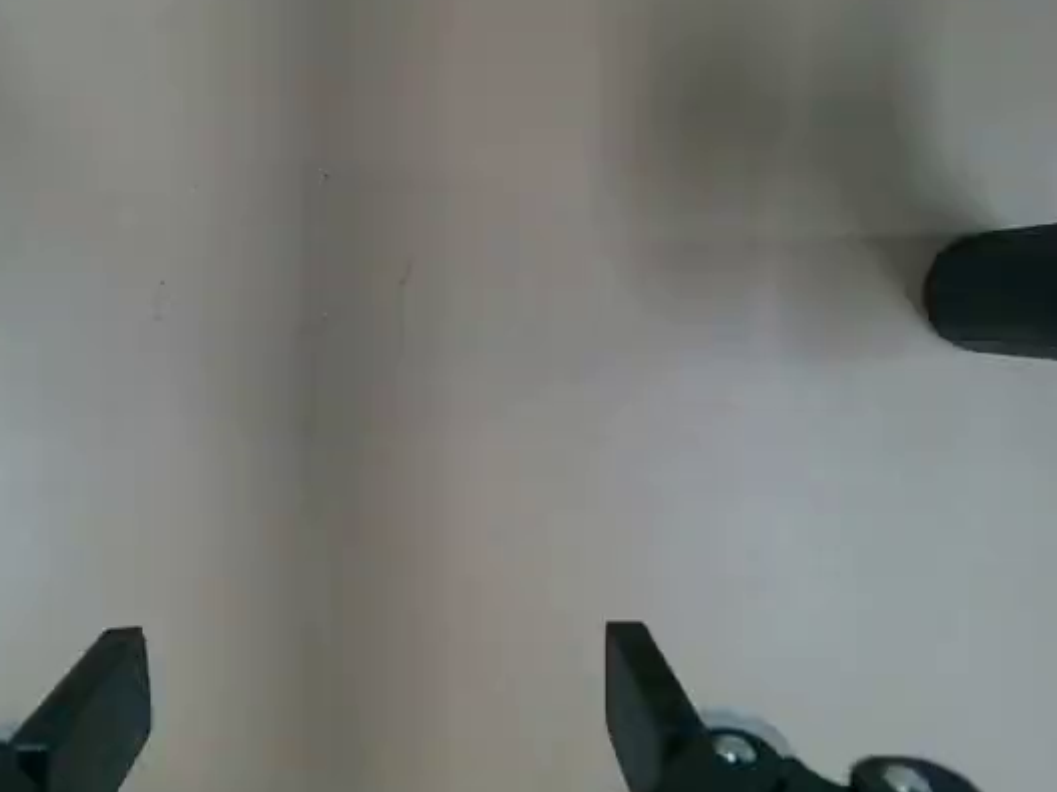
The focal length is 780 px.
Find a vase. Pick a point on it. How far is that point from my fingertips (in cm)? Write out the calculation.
Where the fingertips would meet: at (383, 628), depth ≈ 15.6 cm
Vase: at (995, 291), depth ≈ 51.9 cm
Forward = object depth - fingertip depth = 51.9 - 15.6 = 36.3 cm
Right of the fingertips ≈ 39.3 cm
Down from the fingertips ≈ -9.8 cm
Distance = sqrt(forward^2 + right^2 + down^2) = sqrt(36.3^2 + 39.3^2 + (-9.8)^2) = 54.4 cm
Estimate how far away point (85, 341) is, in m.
0.62
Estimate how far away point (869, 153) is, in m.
0.60
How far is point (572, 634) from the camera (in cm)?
63.5
